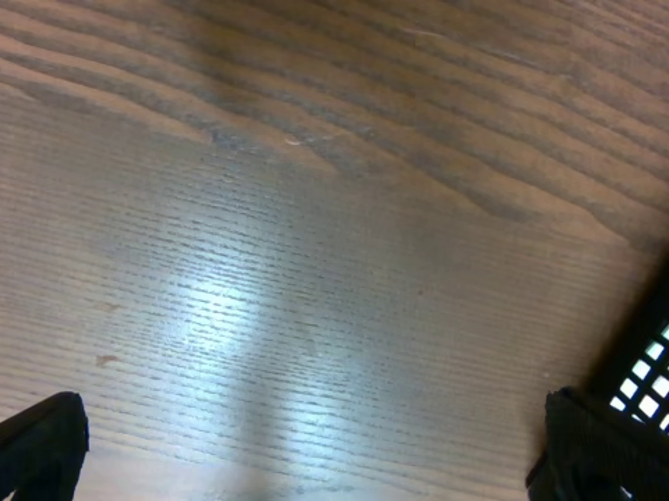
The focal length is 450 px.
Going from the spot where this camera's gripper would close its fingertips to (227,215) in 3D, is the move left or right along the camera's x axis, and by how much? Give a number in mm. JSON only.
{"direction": "left", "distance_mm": 49}

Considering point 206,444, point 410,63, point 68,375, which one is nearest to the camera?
point 410,63

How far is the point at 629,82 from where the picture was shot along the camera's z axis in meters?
0.214

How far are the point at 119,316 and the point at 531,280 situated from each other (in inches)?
8.46

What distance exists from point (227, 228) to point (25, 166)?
3.65 inches

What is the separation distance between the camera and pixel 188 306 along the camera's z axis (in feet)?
0.748

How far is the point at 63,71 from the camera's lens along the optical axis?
0.620 ft

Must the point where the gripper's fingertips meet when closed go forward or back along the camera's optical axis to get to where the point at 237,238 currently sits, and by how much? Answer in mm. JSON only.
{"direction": "forward", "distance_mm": 124}

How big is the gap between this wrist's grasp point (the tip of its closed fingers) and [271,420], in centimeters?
17.4

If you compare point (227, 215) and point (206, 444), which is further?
point (206, 444)

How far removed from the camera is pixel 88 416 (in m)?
0.242

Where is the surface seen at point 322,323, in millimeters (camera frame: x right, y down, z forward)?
(-6, 38, 238)

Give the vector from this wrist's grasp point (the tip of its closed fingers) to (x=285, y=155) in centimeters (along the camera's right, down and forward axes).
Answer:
(-2.1, -7.8, 11.4)

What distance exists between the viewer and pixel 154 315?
0.227 m

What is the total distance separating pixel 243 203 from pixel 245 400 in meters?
0.110

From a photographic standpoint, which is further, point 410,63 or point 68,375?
point 68,375

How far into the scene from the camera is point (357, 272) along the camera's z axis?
231mm

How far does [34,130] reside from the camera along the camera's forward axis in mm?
195

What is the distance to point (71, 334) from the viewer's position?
22.6 centimetres

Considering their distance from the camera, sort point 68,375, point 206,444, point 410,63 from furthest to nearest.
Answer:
point 206,444 → point 68,375 → point 410,63

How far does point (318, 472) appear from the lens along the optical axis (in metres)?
0.269

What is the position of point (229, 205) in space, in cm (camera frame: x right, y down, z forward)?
(-5.0, -2.1, 21.4)

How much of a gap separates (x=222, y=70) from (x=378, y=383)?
0.587ft

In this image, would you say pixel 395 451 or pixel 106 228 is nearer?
pixel 106 228

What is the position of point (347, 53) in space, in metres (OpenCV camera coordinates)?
(0.006, -0.086, 0.198)

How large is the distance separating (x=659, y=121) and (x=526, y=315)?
0.381 feet

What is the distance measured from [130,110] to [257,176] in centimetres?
6.1
